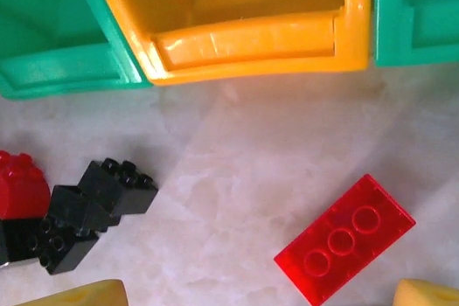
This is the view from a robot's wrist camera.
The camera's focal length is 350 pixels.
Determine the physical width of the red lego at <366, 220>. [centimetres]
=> 3.2
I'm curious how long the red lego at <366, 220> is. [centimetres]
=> 6.3
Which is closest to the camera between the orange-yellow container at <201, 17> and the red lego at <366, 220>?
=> red lego
